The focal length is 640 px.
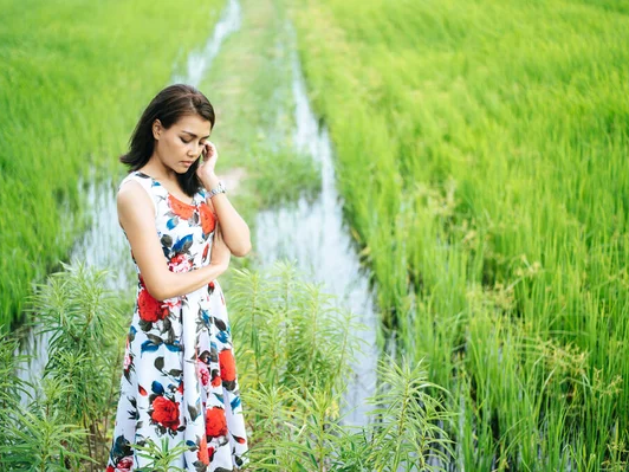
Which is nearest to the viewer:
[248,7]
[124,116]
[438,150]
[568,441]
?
[568,441]

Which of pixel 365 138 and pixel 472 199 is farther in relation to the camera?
pixel 365 138

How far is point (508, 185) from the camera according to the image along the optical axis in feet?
12.7

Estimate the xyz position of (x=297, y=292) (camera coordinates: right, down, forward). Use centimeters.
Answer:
(-7, 22, 242)

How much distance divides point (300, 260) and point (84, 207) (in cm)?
162

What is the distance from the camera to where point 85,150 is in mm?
5197

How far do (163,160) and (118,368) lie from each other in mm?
1187

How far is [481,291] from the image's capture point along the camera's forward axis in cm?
322

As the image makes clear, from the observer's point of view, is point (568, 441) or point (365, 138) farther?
point (365, 138)

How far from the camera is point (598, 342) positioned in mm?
2683

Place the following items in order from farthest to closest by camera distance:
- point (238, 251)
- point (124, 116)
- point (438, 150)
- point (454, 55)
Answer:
point (454, 55)
point (124, 116)
point (438, 150)
point (238, 251)

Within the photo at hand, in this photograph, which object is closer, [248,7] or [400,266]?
[400,266]

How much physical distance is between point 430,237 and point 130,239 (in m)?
2.39

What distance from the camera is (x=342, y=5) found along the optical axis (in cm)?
1208

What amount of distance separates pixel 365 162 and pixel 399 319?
1915mm

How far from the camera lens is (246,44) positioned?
9.93 metres

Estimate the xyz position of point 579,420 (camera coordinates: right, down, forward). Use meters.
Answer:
(1.04, 0.72, 2.51)

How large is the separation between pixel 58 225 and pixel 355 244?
190cm

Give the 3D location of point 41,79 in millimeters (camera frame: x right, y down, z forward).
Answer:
(-2622, -1502, 6118)

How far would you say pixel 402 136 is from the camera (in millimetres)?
5532

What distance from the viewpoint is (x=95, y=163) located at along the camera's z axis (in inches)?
202

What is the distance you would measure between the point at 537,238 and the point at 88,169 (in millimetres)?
3407

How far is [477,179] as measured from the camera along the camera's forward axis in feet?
13.7
